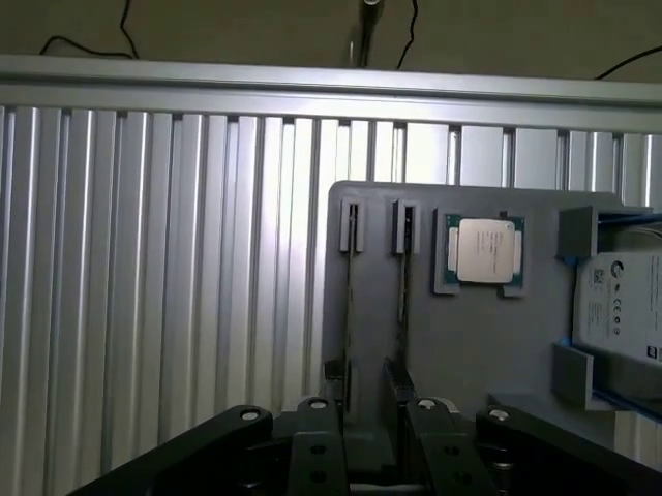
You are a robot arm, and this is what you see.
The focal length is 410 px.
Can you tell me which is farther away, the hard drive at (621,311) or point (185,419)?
point (185,419)
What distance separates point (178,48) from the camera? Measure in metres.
1.122
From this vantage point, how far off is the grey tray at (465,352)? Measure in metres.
0.281
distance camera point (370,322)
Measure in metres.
0.281
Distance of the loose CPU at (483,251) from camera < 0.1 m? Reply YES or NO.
NO.
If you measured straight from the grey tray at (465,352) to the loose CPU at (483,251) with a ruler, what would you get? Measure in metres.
0.071
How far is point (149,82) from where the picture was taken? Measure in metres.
0.293
